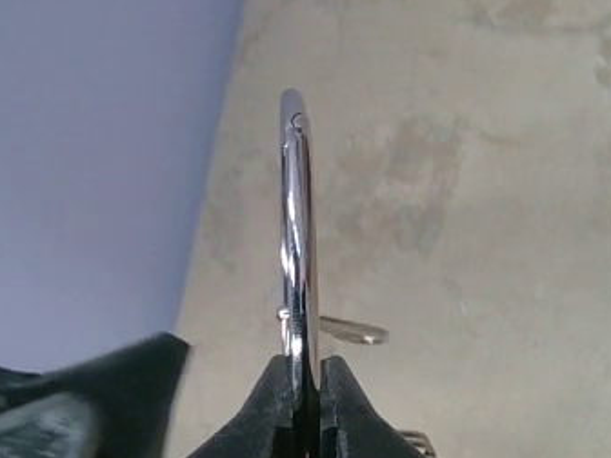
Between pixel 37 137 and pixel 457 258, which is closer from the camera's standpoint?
pixel 457 258

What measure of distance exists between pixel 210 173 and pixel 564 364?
1.638 ft

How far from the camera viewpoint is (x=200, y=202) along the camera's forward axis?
78.7cm

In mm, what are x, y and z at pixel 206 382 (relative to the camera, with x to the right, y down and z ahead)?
(-91, 141, 647)

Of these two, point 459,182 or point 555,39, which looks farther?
point 459,182

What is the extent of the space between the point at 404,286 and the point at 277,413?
1.054ft

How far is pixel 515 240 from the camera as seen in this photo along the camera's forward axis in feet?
1.16

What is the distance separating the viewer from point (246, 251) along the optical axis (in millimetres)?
627

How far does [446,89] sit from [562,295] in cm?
16.1

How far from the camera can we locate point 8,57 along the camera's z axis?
699mm

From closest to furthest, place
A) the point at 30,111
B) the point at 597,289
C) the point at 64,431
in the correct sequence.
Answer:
the point at 64,431 < the point at 597,289 < the point at 30,111

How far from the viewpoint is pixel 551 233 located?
1.099 ft

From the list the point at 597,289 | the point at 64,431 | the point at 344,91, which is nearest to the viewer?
the point at 64,431

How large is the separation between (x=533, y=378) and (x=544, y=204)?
84 mm

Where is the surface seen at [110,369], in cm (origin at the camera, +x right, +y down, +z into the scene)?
(-7.2, 5.2, 25.9)

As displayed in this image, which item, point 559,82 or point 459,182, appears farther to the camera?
point 459,182

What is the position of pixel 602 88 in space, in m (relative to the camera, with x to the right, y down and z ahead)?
(0.135, -0.064, 0.329)

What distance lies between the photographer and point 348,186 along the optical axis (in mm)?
504

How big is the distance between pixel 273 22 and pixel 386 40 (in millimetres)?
207

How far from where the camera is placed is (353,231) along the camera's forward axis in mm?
484

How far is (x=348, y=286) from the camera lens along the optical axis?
47.6 centimetres

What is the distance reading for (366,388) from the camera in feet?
1.42

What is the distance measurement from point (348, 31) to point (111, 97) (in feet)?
0.98
